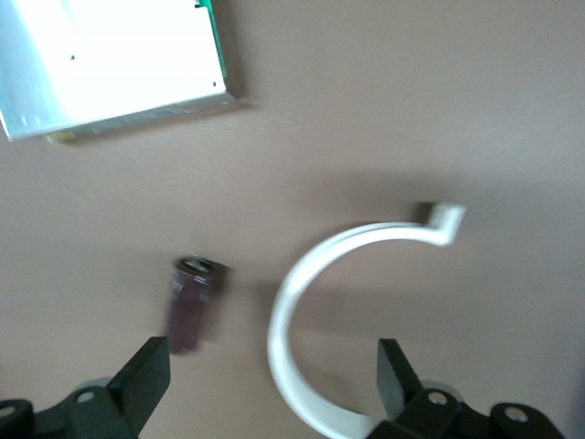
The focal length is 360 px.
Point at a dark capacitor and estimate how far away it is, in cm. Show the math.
Position in the image: (191, 304)
Edge pixels: (185, 354), (199, 257)
Apparent size = sqrt((199 - 185)^2 + (354 - 257)^2) = 98 px
Real size: about 6.8 cm
Depth = focal length * real size / apparent size = 360 * 6.8 / 98 = 25.0 cm
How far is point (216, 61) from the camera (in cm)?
18.9
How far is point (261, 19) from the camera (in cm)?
21.9
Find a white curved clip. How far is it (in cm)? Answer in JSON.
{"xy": [280, 329], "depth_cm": 23.9}
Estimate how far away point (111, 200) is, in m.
0.245
